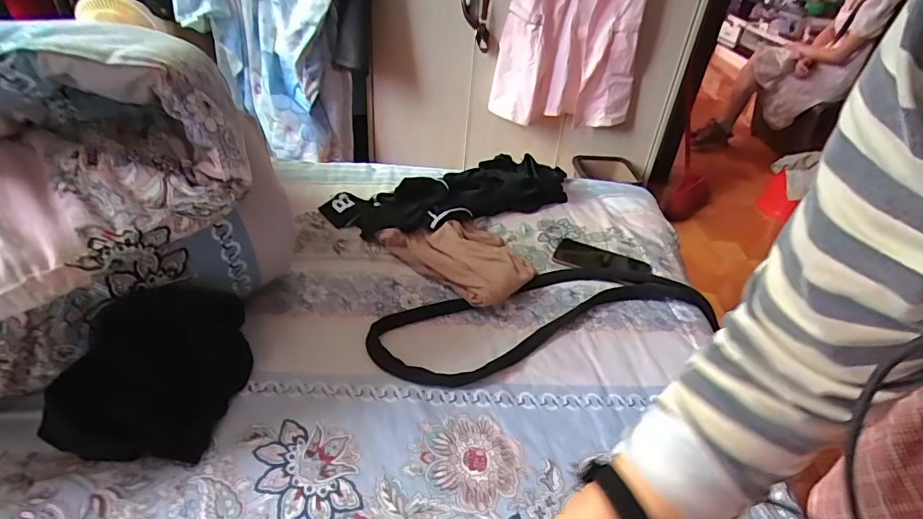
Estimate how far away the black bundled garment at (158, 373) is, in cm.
56.7
